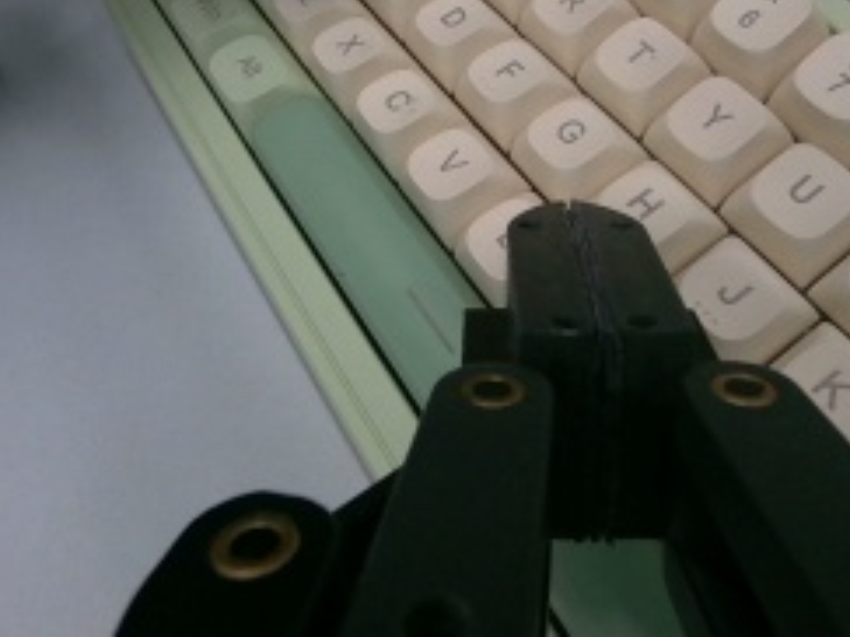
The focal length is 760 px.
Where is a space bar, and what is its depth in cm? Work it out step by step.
Location: (393, 271)
Endpoints: (326, 262), (408, 208)
Size in the image = √((408 - 326)² + (262 - 208)²) = 98 px
Real size ≈ 1.7 cm
Depth = focal length × real size / size in the image = 760 × 1.7 / 98 = 13.2 cm
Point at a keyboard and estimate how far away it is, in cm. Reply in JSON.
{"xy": [613, 1], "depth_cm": 14.1}
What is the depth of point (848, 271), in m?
0.107
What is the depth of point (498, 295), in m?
0.118
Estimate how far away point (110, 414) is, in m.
0.152
